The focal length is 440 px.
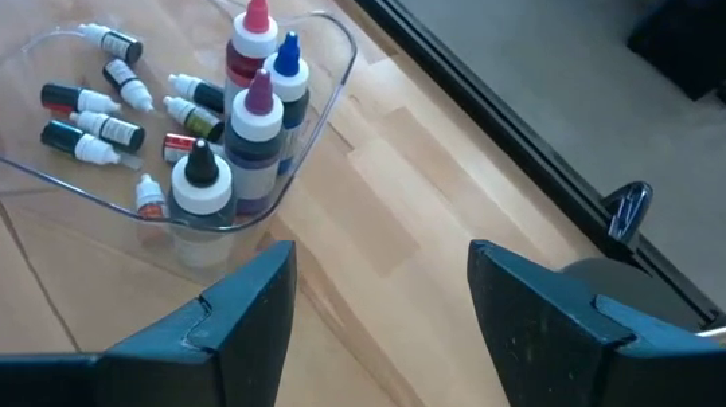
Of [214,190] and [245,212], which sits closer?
[214,190]

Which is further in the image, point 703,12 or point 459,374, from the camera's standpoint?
point 703,12

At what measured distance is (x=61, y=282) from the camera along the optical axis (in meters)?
0.25

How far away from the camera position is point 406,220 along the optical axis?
0.34 m

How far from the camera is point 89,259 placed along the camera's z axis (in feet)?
0.86

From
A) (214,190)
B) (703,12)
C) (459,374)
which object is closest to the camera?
(214,190)

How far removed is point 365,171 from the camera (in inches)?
13.97

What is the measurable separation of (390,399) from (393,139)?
0.679 ft

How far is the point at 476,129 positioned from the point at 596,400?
374mm

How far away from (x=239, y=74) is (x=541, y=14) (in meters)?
2.40

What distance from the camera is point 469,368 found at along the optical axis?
0.988ft

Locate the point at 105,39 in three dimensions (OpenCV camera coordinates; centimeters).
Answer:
(-19.9, -12.7, 32.7)

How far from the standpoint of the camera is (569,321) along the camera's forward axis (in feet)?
0.22

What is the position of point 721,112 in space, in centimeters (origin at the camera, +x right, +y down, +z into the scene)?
(187.1, -47.8, 229.2)

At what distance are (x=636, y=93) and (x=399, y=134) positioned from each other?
7.412 ft

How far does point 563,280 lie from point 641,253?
0.35 meters

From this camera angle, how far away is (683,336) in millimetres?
63

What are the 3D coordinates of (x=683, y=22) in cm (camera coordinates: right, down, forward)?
(155.7, -88.2, 211.3)

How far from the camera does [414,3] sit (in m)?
2.01

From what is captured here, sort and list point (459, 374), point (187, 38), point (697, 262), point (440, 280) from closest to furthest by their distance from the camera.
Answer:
point (459, 374) → point (440, 280) → point (187, 38) → point (697, 262)

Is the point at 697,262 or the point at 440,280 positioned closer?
the point at 440,280

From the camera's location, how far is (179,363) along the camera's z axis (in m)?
0.05

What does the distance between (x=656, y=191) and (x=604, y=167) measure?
249 millimetres
